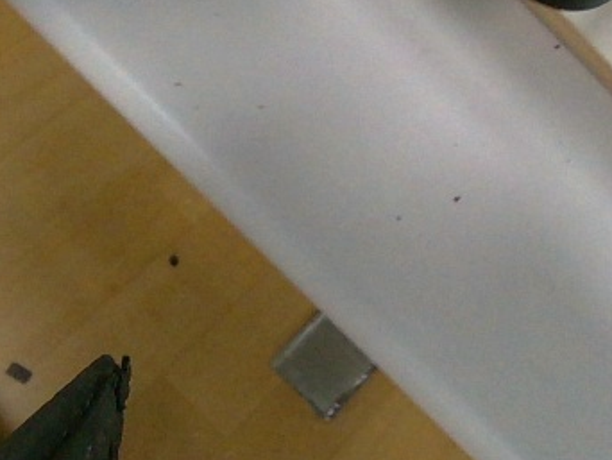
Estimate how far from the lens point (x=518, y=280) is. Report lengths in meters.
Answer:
0.280
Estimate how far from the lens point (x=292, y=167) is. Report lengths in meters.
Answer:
0.271
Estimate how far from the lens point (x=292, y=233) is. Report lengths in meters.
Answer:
0.265
